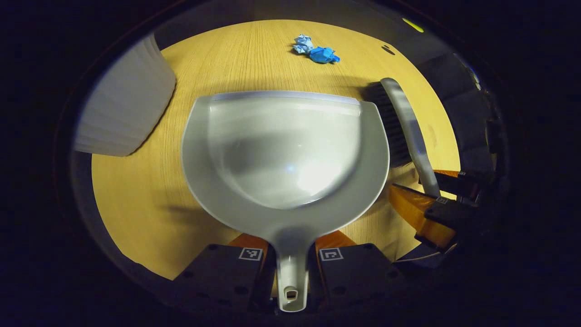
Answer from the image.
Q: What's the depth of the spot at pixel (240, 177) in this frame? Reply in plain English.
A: The depth at the spot at pixel (240, 177) is 126 mm.
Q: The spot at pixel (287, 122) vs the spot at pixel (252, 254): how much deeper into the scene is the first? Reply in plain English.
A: With the spot at pixel (252, 254) set to zero depth, the spot at pixel (287, 122) sits at 63 mm.
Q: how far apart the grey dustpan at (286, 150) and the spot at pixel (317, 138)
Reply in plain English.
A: The real-world distance between the grey dustpan at (286, 150) and the spot at pixel (317, 138) is approximately 32 mm.
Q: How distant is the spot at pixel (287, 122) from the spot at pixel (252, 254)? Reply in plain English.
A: The straight-line distance between the spot at pixel (252, 254) and the spot at pixel (287, 122) is 124 mm.
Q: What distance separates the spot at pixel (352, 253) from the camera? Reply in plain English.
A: The spot at pixel (352, 253) lies at roughly 65 mm from the camera.
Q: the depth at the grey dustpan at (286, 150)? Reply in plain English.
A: The grey dustpan at (286, 150) lies at roughly 132 mm from the camera.
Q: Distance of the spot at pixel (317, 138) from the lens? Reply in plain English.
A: The camera is separated from the spot at pixel (317, 138) by 134 mm.
